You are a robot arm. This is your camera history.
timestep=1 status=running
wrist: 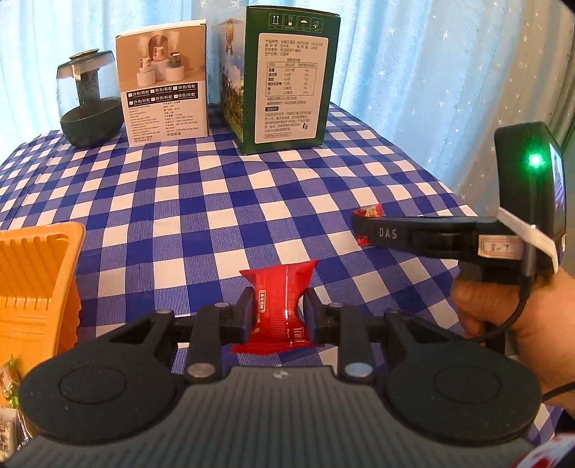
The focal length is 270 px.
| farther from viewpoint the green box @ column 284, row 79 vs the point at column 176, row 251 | the green box @ column 284, row 79 |
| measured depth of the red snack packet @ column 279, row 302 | 13.5 cm |
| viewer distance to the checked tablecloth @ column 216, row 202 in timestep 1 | 28.3 cm |
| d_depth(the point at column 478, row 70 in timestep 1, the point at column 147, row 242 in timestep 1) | 31.6 cm |
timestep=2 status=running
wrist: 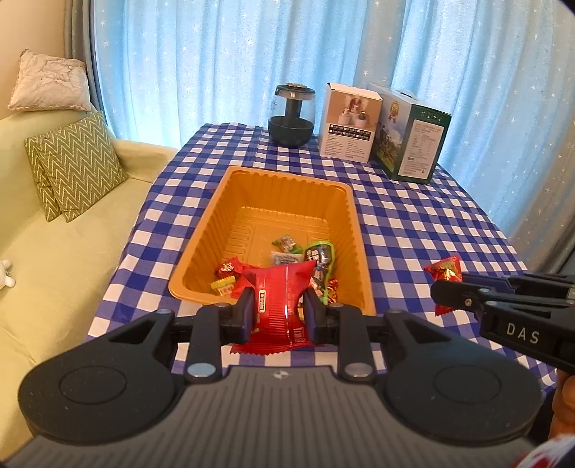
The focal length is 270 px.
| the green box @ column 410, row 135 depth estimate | 55.4 cm |
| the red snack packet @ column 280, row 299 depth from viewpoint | 13.6 cm |
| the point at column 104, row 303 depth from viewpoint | 28.5 cm |
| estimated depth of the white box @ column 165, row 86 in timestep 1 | 32.6 cm |
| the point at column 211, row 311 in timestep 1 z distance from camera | 9.3 cm |
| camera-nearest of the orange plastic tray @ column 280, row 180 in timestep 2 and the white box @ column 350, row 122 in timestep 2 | the orange plastic tray |
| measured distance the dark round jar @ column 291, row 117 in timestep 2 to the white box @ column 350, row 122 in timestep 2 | 16.2 cm |
